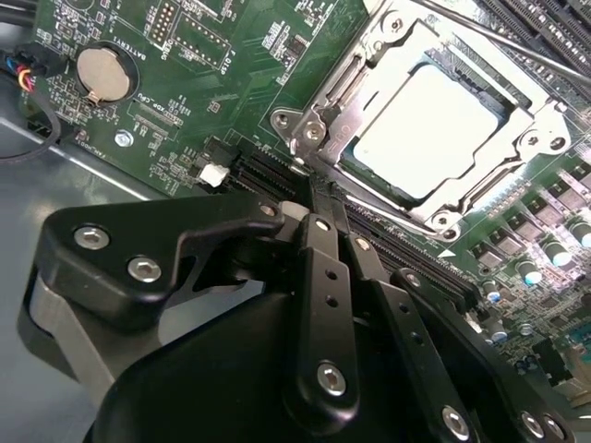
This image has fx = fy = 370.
**Question:** please estimate depth for the point at (154, 261)
**Answer:** Around 7.3 cm.

**Question:** Work out how far the point at (195, 367) is from the camera's viewpoint.
**Answer:** Around 6.1 cm.

**Question:** The point at (146, 149) or the point at (468, 372), which one's closer?
**Answer:** The point at (468, 372).

**Question:** Find the distance between the point at (42, 248) and the camera.
**Answer:** Around 6.7 cm.

